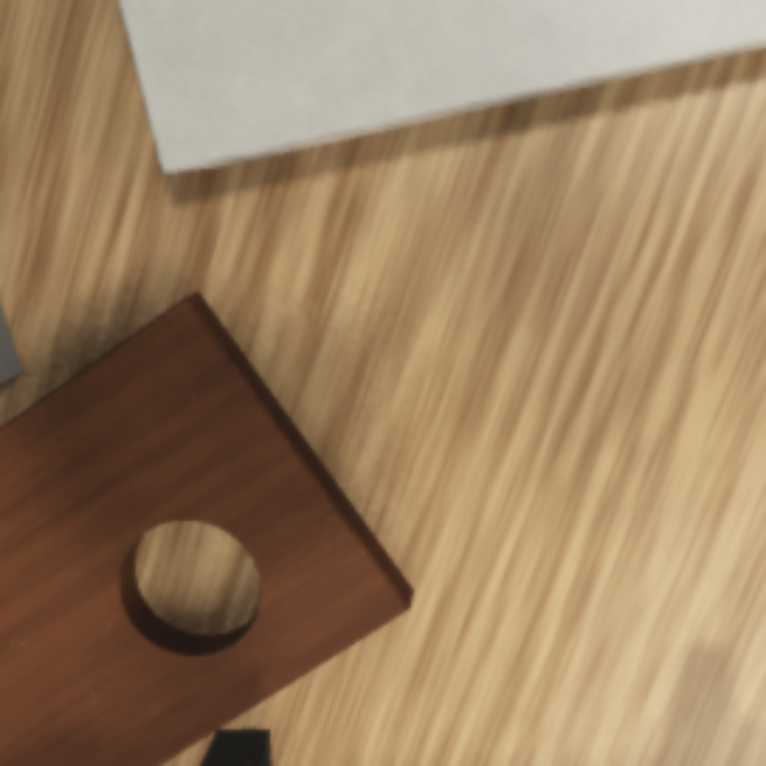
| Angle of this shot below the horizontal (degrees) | 77° |
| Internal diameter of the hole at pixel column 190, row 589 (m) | 0.022 m |
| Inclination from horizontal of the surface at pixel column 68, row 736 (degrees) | 0° |
